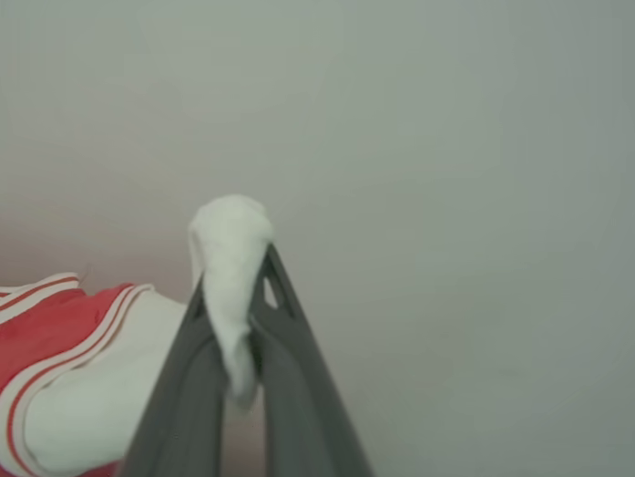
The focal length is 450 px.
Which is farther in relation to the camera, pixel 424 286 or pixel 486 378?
pixel 486 378

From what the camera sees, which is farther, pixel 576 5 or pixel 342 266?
pixel 342 266

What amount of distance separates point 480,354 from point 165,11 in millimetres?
319

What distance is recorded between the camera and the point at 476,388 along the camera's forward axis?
1.245ft

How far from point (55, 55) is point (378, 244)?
0.752 feet

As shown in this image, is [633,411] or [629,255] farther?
[633,411]

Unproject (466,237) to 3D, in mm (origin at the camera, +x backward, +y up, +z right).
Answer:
(-300, 1, 92)

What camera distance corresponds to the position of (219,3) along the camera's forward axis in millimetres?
233

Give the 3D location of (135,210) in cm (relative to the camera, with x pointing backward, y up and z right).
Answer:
(-28.5, 1.9, -12.3)

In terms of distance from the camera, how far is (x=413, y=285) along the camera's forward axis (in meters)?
0.32

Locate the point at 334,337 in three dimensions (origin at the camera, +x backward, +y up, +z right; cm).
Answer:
(-35.0, -7.5, 1.2)

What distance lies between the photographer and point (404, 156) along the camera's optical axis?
269mm

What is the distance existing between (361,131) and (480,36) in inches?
2.92

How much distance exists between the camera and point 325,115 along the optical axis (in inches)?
10.03

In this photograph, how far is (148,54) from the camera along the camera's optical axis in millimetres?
232

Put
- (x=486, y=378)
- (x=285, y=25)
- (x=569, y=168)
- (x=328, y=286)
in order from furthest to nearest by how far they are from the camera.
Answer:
(x=486, y=378) → (x=328, y=286) → (x=569, y=168) → (x=285, y=25)

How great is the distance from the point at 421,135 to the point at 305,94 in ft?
0.23

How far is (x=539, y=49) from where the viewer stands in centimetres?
24.0

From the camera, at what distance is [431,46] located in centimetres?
23.8

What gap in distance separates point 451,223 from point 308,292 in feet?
0.34

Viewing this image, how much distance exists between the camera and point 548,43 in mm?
240

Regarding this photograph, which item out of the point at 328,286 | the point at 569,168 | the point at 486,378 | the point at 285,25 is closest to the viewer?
the point at 285,25

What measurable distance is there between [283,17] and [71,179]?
0.554 ft
